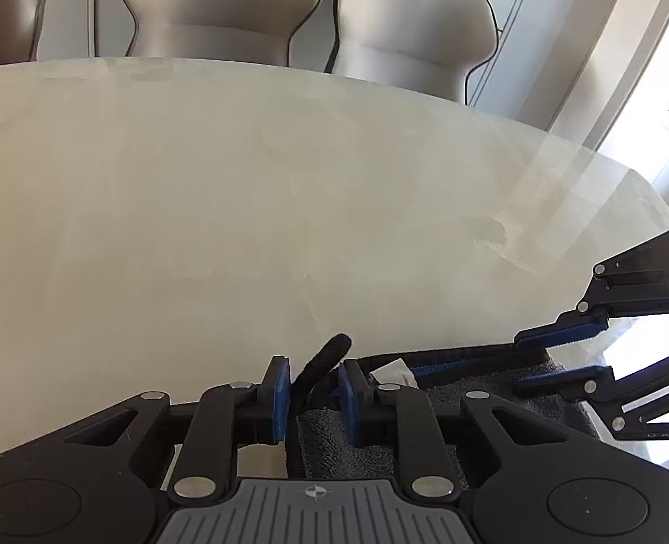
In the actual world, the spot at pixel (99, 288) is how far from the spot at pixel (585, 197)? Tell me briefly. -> Just about 505 millimeters.
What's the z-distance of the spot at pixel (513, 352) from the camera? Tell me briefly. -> 224 millimeters.
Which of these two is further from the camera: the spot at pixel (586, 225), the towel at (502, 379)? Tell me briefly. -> The spot at pixel (586, 225) is farther.
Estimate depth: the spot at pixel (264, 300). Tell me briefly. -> 217 millimeters or so.
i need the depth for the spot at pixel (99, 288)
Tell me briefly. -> Around 192 millimeters.
